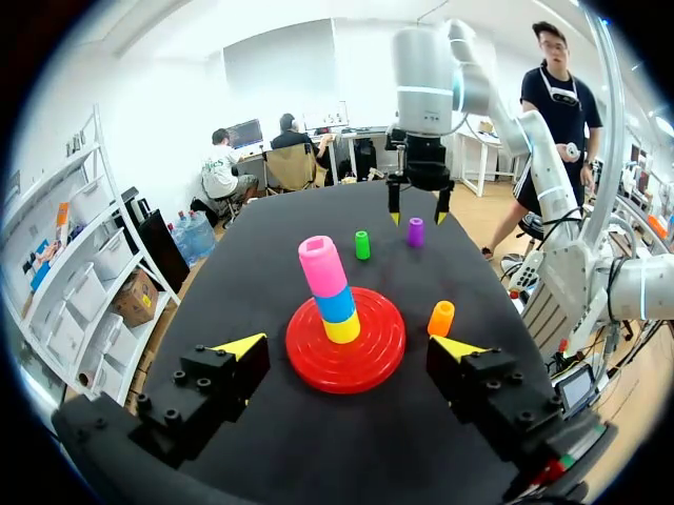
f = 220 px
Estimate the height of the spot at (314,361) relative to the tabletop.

~2.4 centimetres

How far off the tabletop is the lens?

~28.3 centimetres

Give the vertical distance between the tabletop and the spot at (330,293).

~11.8 centimetres

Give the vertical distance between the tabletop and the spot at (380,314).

~2.5 centimetres

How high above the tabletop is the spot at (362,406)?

~0.0 centimetres

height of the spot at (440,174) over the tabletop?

~17.8 centimetres

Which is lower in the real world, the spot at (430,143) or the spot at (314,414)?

the spot at (314,414)

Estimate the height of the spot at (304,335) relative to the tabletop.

~2.5 centimetres

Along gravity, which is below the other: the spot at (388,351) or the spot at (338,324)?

the spot at (388,351)

